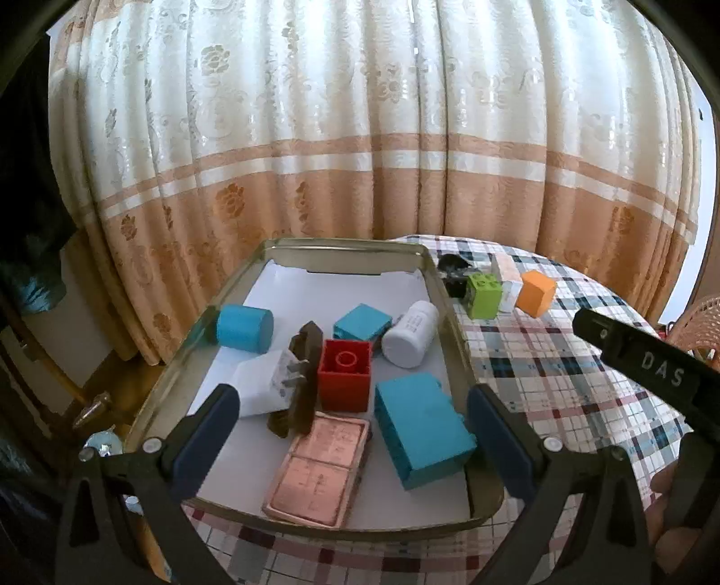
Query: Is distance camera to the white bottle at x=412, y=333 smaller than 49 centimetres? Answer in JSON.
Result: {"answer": true}
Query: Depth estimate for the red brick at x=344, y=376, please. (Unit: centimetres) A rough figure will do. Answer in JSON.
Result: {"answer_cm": 16}
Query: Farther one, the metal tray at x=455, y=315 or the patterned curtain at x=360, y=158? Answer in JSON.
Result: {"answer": "patterned curtain"}
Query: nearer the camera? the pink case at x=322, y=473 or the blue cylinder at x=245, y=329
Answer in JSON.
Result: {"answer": "pink case"}
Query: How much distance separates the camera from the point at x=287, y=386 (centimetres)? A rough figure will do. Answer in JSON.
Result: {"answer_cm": 16}
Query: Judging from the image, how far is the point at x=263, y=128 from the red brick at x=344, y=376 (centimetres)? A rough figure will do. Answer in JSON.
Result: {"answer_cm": 56}
